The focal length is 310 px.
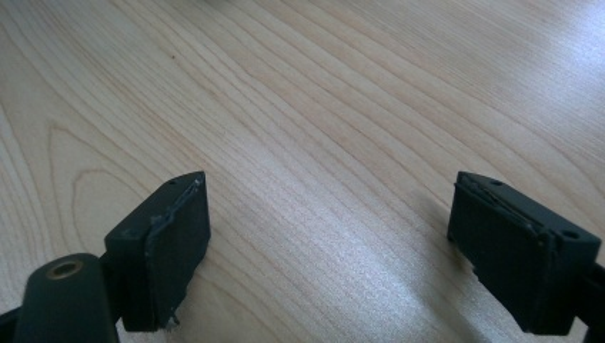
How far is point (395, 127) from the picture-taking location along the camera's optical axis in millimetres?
124

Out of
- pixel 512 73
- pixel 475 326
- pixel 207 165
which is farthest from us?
pixel 512 73

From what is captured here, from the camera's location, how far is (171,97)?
132 millimetres

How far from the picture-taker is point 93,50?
146 millimetres

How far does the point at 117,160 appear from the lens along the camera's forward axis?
0.117 metres

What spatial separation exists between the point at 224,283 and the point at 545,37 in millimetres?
181

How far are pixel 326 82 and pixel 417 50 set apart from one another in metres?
0.048

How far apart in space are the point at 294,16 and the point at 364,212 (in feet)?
0.356

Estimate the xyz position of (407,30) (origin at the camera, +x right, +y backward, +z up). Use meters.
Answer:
(0.052, -0.152, 0.069)

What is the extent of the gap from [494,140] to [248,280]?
10.5 cm

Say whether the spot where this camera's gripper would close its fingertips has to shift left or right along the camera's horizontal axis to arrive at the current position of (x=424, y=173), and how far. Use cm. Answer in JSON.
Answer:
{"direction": "right", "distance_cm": 3.6}

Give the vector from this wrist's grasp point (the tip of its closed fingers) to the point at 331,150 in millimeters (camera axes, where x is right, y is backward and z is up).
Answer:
(3, -6, 14)

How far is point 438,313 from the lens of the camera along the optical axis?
9.1 cm

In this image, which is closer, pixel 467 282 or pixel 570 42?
pixel 467 282

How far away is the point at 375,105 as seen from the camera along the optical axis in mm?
129

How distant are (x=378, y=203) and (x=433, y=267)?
0.026m

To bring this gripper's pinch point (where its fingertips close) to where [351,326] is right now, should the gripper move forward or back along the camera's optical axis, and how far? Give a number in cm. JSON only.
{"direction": "back", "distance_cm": 2.2}

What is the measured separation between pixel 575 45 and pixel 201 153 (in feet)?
0.585

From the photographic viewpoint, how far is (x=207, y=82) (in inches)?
5.35

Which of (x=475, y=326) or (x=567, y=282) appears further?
(x=475, y=326)

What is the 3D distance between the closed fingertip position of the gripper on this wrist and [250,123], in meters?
0.041

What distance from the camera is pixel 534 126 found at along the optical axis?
0.124 meters

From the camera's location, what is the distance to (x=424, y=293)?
0.094m

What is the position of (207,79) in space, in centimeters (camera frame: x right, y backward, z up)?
(-4.2, -13.7, 4.1)

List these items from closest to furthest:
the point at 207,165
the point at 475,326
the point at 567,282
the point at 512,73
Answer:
the point at 567,282
the point at 475,326
the point at 207,165
the point at 512,73

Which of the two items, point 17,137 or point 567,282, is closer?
point 567,282

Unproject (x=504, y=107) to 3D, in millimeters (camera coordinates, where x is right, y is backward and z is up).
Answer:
(84, -128, 26)
